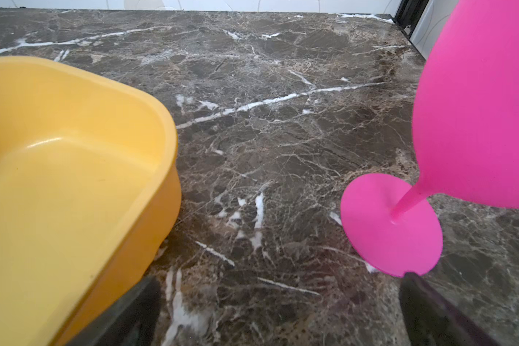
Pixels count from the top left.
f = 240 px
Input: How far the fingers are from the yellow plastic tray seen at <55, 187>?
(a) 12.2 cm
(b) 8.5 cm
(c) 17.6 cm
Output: c
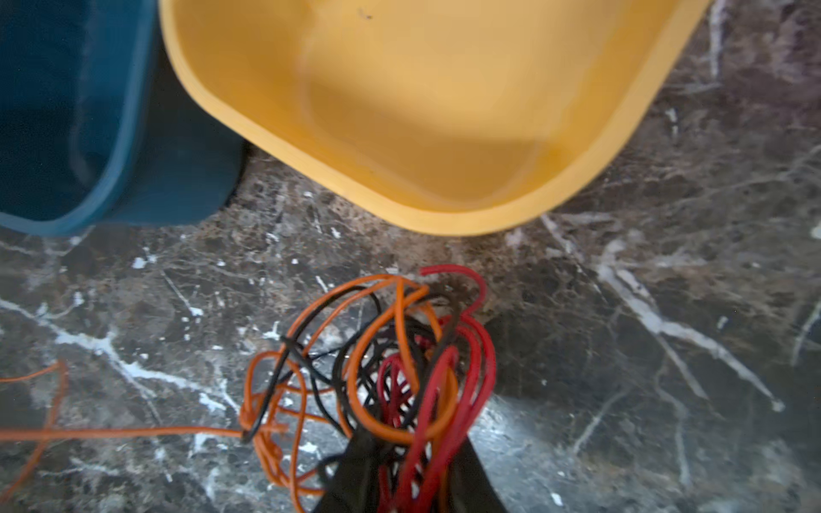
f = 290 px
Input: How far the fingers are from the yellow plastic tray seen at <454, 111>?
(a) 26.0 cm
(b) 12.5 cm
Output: b
